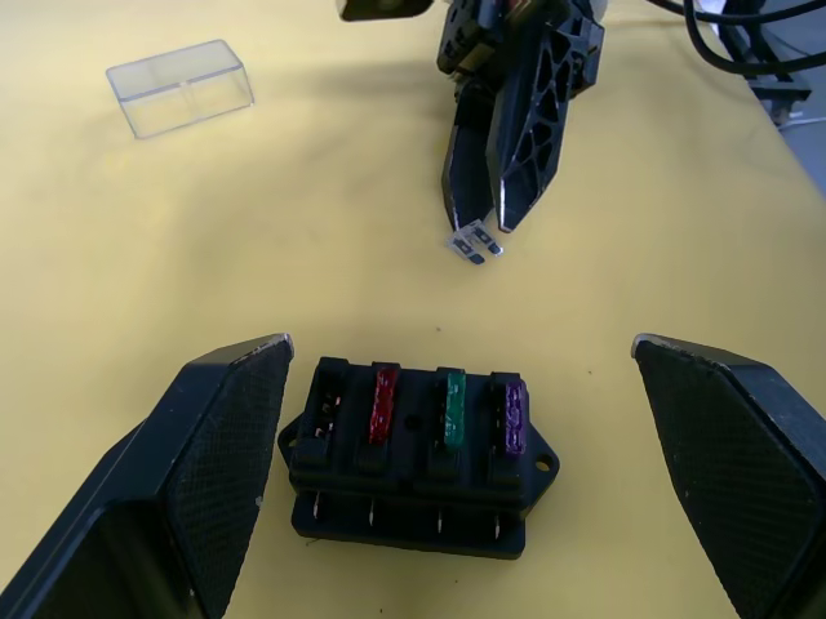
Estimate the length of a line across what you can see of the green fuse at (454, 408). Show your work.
True size: about 2.0 cm
Endpoints: (453, 449), (455, 372)
Size in pixels = sqrt((455 - 453)^2 + (449 - 372)^2) = 77 px
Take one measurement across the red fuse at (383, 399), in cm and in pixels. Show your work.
True size: about 2.0 cm
Endpoints: (377, 444), (388, 365)
Size in pixels = sqrt((388 - 377)^2 + (444 - 365)^2) = 80 px
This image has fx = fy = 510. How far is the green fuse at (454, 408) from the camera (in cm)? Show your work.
Depth = focal length * true size / size in pixels = 510 * 2.0 / 77 = 13.2 cm
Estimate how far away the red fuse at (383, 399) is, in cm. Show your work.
Depth = focal length * true size / size in pixels = 510 * 2.0 / 80 = 12.8 cm
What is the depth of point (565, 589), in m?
0.13
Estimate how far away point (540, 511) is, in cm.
14.2
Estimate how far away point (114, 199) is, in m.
0.23
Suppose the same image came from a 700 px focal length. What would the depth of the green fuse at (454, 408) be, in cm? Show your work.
Depth = focal length * true size / size in pixels = 700 * 2.0 / 77 = 18.2 cm
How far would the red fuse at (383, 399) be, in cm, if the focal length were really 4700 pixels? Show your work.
Depth = focal length * true size / size in pixels = 4700 * 2.0 / 80 = 117.5 cm
